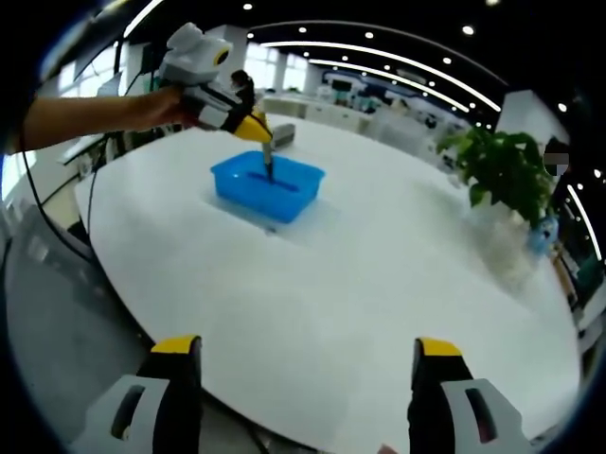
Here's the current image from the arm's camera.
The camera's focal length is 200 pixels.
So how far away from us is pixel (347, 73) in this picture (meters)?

3.696

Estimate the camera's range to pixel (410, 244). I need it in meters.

0.319

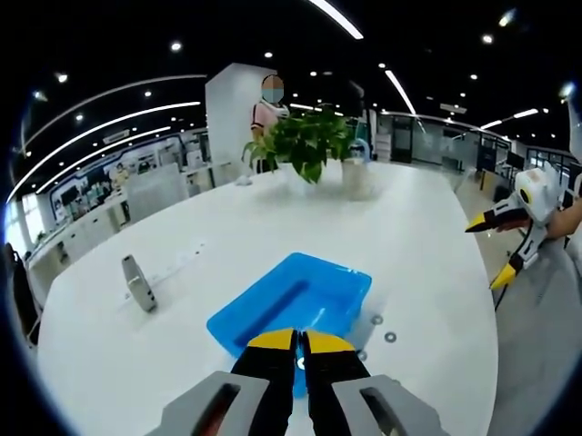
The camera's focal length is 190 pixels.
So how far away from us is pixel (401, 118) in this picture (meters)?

4.243

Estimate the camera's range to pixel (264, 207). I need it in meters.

0.622

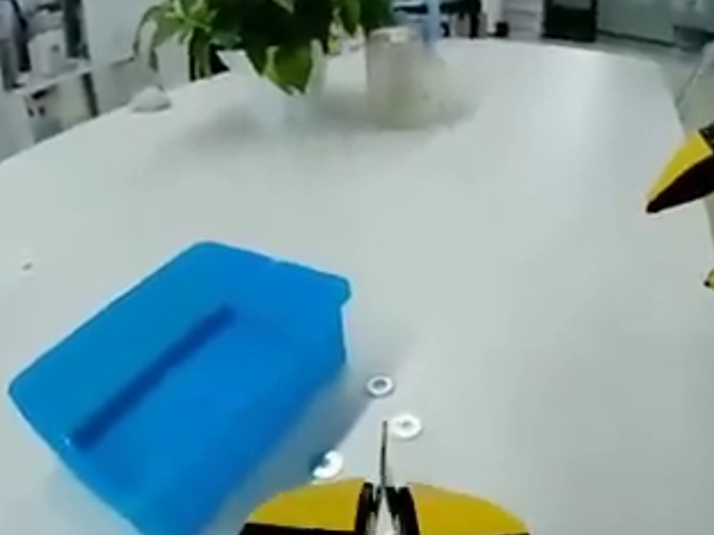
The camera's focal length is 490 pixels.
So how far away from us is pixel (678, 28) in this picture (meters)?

4.195

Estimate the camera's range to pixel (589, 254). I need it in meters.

0.361

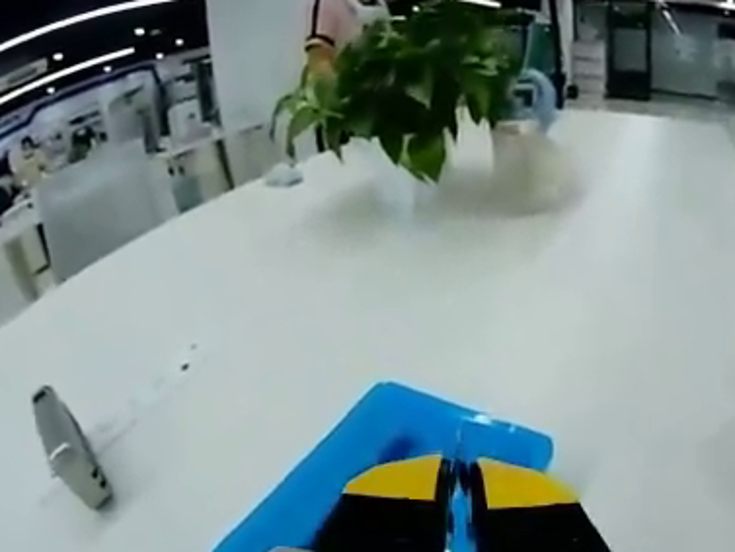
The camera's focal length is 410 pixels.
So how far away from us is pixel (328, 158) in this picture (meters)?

1.126

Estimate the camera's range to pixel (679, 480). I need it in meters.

0.186

